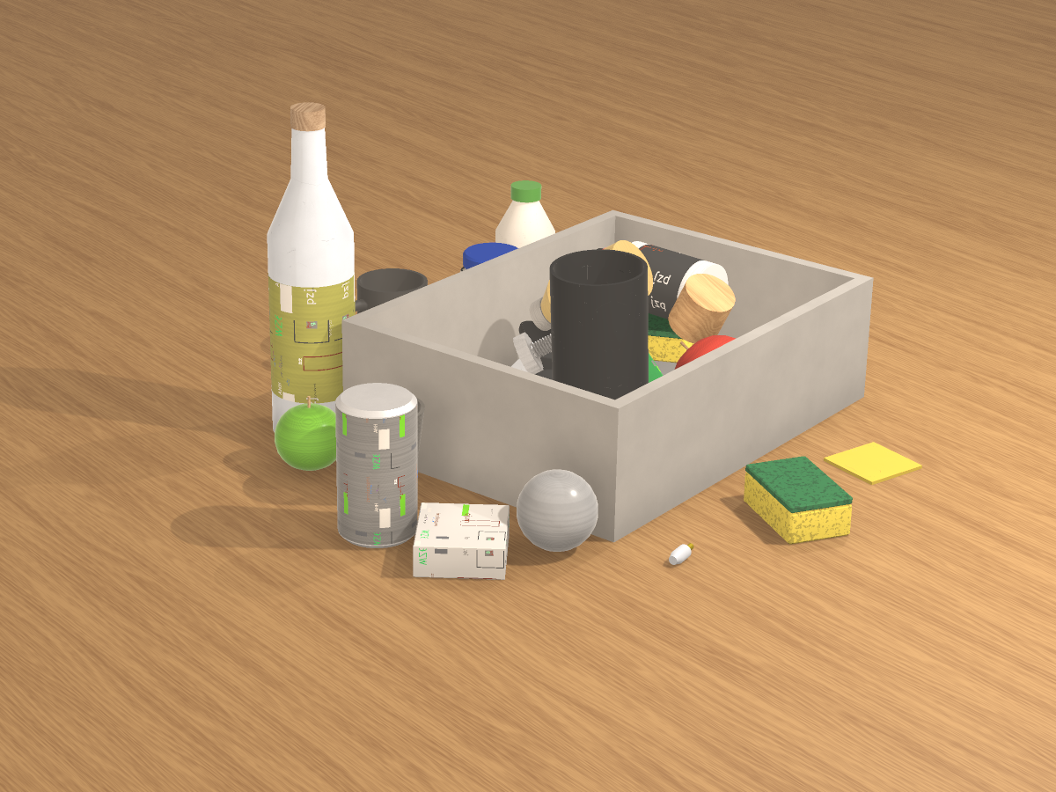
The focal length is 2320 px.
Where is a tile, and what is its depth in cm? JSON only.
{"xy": [872, 463], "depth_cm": 205.6}
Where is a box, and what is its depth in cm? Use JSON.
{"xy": [461, 541], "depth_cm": 184.6}
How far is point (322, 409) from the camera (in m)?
2.016
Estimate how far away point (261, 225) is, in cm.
263.0
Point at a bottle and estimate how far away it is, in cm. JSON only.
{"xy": [308, 275], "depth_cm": 201.8}
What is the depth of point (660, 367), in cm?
223.6
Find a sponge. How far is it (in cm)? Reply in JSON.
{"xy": [797, 500], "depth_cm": 191.0}
